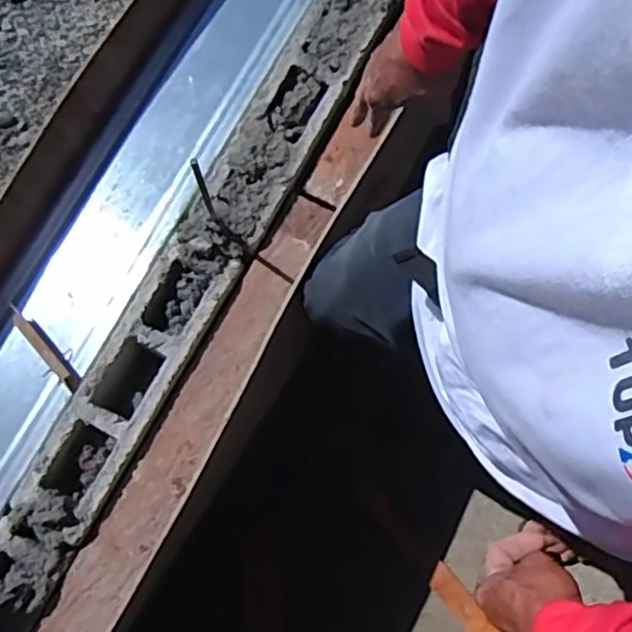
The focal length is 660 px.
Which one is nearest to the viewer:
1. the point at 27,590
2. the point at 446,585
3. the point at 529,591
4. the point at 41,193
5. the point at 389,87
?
the point at 529,591

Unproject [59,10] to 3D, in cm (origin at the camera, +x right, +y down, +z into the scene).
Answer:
(-46.4, -55.0, 121.7)

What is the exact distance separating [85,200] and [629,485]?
0.76 m

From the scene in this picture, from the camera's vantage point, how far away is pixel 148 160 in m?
0.86

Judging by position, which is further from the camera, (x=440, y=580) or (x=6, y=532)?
(x=440, y=580)

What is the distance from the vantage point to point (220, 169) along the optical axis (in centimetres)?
84.1

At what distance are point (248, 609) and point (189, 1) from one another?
101.2 centimetres

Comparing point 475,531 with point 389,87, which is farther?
point 475,531

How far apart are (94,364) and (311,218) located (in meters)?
0.33

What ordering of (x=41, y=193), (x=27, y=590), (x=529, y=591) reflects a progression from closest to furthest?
(x=529, y=591) → (x=27, y=590) → (x=41, y=193)

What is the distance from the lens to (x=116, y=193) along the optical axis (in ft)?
2.78

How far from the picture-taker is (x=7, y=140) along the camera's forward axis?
3.778 ft

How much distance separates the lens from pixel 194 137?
0.88 metres

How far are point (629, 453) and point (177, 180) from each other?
2.384 feet

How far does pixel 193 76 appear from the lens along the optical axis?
885mm

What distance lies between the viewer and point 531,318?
0.950 ft

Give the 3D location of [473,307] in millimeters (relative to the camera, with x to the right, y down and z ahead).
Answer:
(81, -4, 337)

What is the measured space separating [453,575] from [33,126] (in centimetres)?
106.5

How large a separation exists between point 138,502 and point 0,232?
36.0 cm

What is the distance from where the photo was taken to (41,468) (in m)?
0.75

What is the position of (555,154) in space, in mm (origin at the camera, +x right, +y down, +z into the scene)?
(96, -65, 269)

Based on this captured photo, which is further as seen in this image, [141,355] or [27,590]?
[141,355]

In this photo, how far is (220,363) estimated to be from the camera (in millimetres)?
806
